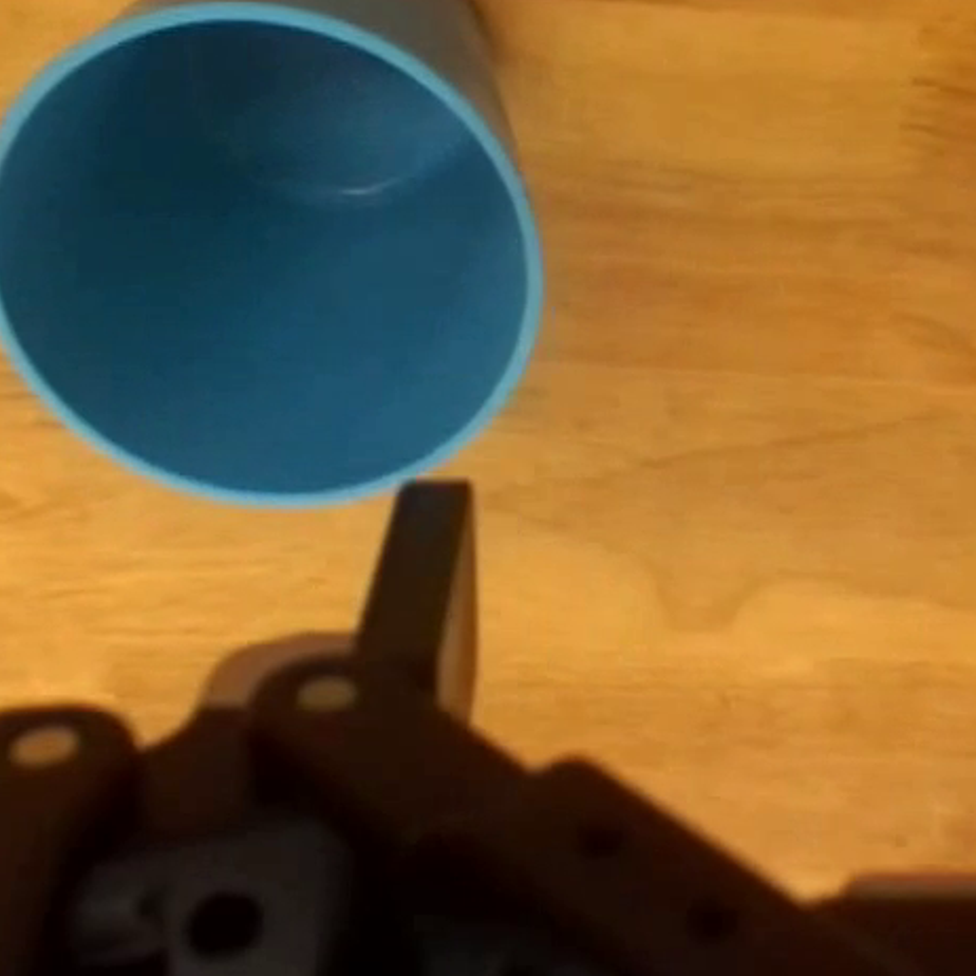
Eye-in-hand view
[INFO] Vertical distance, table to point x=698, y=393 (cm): 0.0
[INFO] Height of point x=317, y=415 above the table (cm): 7.2
